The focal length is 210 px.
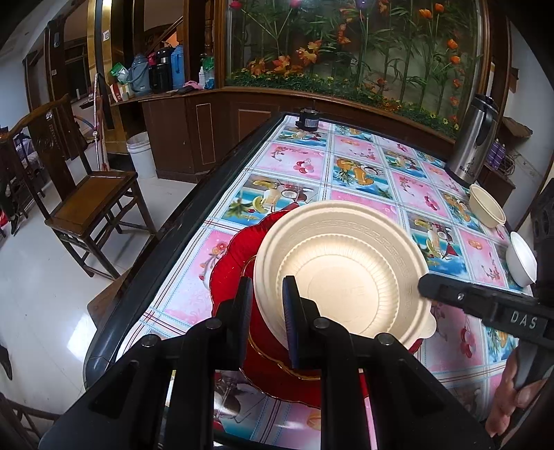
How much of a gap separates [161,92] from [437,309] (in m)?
1.80

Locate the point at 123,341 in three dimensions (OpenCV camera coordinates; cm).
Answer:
(-14.3, 11.5, 15.6)

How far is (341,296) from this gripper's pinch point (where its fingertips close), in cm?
7.6

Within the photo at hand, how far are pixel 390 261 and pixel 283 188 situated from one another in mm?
225

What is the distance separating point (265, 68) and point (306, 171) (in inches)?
46.01

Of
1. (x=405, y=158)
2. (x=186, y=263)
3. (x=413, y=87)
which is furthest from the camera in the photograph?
(x=413, y=87)

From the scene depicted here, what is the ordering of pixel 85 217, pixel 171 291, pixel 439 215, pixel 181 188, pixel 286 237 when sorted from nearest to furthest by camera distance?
pixel 286 237 < pixel 171 291 < pixel 439 215 < pixel 85 217 < pixel 181 188

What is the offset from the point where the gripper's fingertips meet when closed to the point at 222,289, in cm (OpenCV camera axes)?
(-3.6, 1.8, 3.9)

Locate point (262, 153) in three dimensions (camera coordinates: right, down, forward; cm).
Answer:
(-0.7, -15.7, 44.2)

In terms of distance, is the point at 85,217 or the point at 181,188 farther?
the point at 181,188

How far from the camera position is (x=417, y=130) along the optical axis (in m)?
1.03

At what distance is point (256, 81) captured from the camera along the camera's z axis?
3.846ft

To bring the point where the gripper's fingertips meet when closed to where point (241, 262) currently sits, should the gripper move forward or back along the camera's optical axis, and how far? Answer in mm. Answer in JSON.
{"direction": "forward", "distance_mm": 62}

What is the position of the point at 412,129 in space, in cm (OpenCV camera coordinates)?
(95.3, -63.0, 104.3)

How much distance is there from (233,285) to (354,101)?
4.557ft

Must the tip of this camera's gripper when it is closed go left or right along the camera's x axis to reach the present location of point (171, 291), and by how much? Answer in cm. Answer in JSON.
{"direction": "left", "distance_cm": 10.4}

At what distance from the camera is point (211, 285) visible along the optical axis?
17.0 cm

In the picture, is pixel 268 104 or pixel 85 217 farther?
pixel 268 104

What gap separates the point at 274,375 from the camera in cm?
12.2

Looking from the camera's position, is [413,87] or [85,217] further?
[413,87]

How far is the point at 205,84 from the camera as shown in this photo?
1196 mm

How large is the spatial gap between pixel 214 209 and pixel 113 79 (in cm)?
190.6

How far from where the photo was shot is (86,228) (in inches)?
24.05

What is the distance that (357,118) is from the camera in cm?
112.8

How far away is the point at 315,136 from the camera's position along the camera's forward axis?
1.764 ft

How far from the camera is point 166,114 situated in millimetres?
1257

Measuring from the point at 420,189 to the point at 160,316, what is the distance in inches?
21.27
